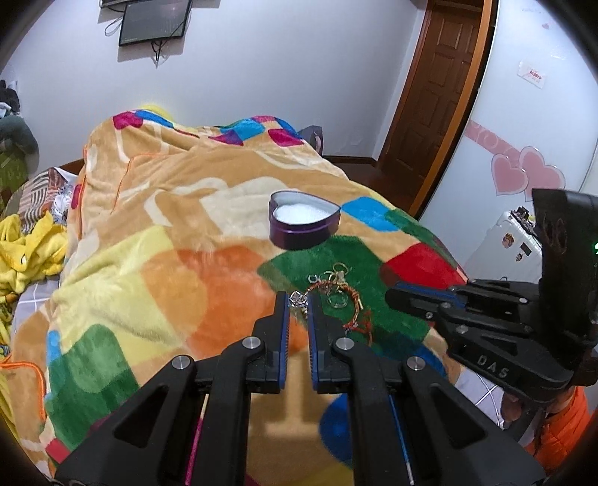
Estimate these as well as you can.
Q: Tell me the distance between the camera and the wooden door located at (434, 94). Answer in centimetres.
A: About 141.4 cm
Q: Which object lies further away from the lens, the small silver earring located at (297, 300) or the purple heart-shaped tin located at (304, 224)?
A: The purple heart-shaped tin
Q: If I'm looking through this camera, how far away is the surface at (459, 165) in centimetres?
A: About 96.9 cm
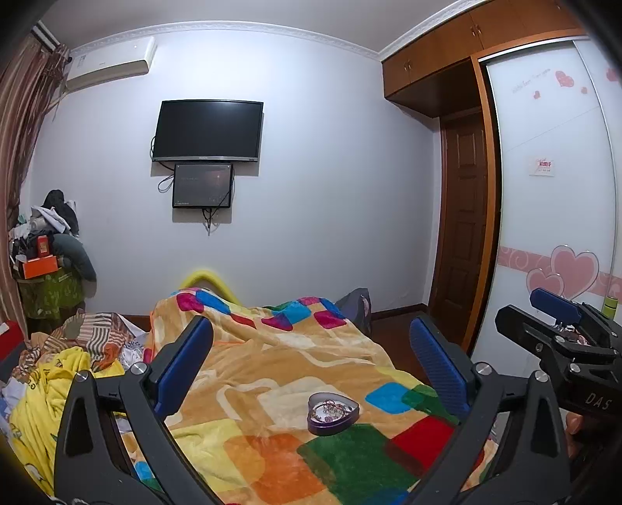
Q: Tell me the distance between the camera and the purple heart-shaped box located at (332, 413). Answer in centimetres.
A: About 37.4 cm
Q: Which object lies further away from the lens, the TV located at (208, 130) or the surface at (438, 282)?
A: The surface at (438, 282)
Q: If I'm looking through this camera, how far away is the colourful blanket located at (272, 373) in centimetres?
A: About 49.6 cm
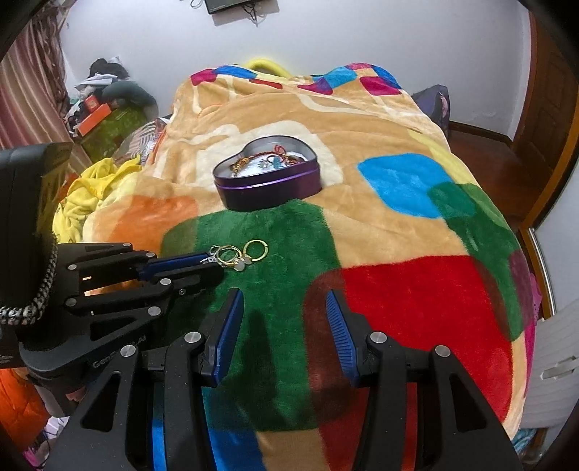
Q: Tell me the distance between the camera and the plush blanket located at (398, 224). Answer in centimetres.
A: About 15.4 cm
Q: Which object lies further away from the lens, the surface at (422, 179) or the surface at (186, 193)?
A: The surface at (186, 193)
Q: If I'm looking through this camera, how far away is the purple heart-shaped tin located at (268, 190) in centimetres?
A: About 18.7 cm
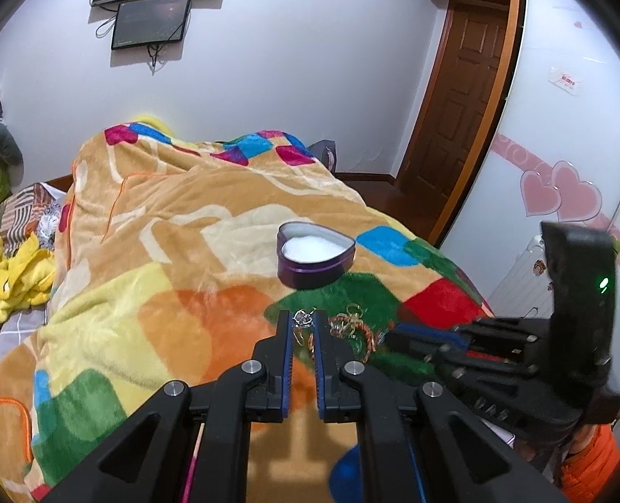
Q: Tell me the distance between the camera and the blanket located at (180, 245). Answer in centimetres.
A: About 28.9 cm
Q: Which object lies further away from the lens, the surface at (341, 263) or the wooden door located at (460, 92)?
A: The wooden door located at (460, 92)
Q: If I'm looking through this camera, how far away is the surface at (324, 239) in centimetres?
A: About 32.8 cm
